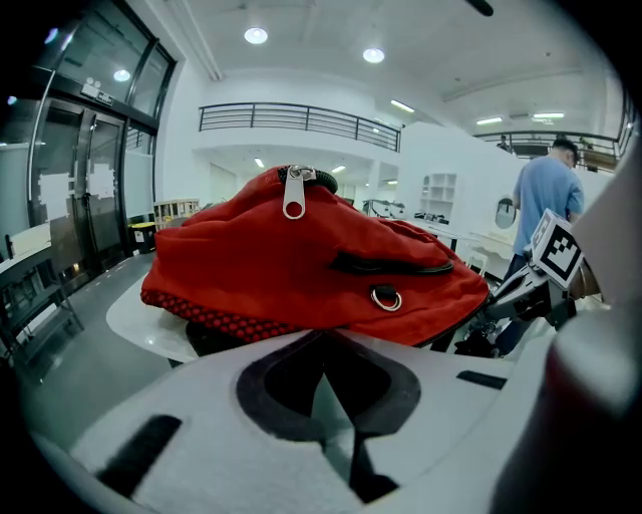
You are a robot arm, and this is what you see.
I'm trying to figure out if pixel column 348, row 136 or pixel column 395, row 257 is closer to the camera. Which?
A: pixel column 348, row 136
B: pixel column 395, row 257
Answer: B
Nearer to camera: pixel column 193, row 303, or pixel column 278, row 127?
A: pixel column 278, row 127
B: pixel column 193, row 303
Answer: B
Is pixel column 303, row 321 less than 20 centimeters away from where the picture was taken?
A: Yes
B: No
Answer: A
how far is pixel column 303, row 321 from pixel column 395, row 257 in real life
A: 9.9 centimeters
B: 4.6 centimeters
C: 21.6 centimeters
Answer: A
